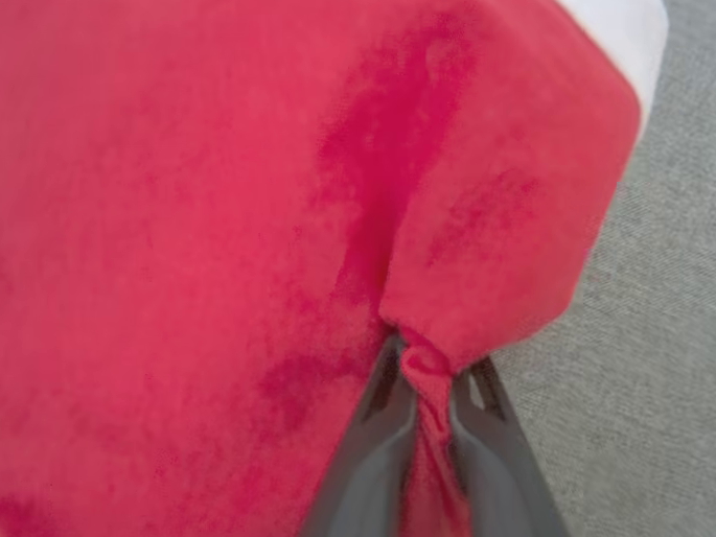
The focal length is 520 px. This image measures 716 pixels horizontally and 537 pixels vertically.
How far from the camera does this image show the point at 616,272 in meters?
0.144

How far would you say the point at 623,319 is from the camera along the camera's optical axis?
14.0cm

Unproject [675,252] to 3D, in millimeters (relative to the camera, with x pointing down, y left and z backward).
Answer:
(-6, -95, -143)

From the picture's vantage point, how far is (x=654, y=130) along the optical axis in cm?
15.4

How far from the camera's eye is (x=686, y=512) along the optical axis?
126 millimetres

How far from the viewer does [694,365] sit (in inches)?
5.29

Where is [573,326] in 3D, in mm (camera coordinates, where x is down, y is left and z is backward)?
(16, -63, -141)

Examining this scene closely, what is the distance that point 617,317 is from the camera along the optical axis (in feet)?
0.461

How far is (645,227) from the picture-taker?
14.6 centimetres

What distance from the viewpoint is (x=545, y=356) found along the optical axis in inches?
5.54

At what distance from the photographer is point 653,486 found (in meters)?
0.129

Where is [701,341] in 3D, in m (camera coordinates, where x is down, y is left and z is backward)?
(0.021, -0.101, -0.136)
